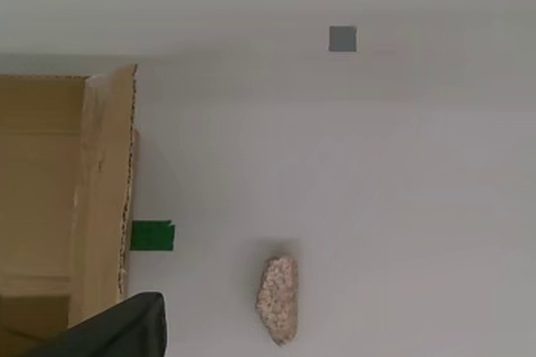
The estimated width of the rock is 3.1 cm.
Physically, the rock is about 6.9 cm in length.
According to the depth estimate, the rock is 46.8 cm from the camera.
